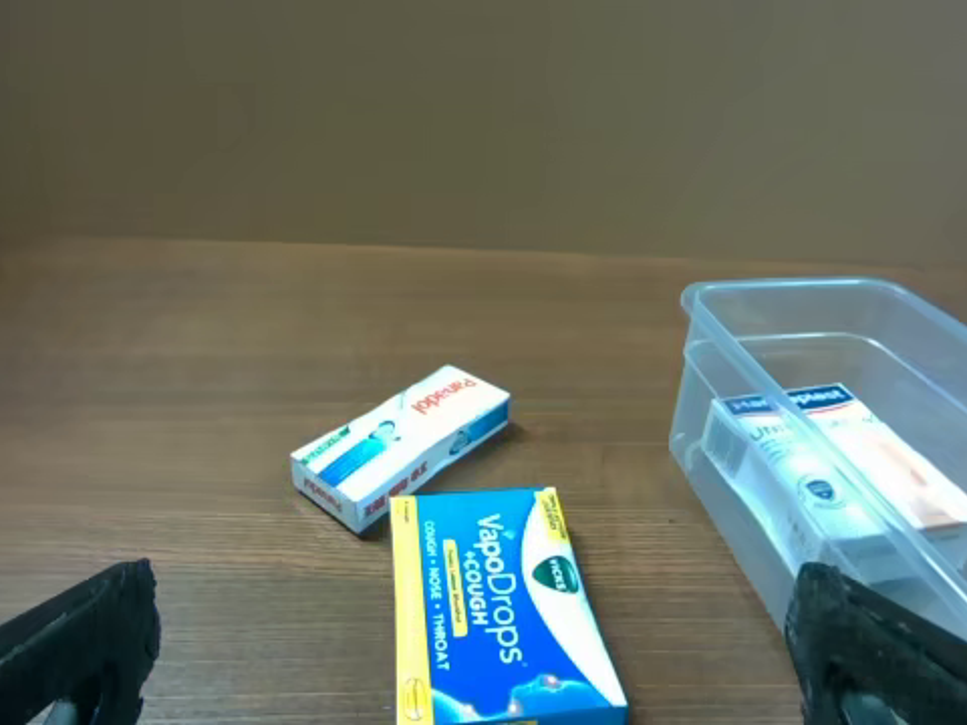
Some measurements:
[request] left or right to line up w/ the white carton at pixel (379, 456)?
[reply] Left
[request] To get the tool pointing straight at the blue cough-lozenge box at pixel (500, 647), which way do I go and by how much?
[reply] Right by 1.0 centimetres / down by 12.8 centimetres
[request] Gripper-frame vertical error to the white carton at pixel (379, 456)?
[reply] Down by 11.4 centimetres
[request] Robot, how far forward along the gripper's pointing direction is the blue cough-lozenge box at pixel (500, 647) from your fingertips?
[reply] 10.0 centimetres
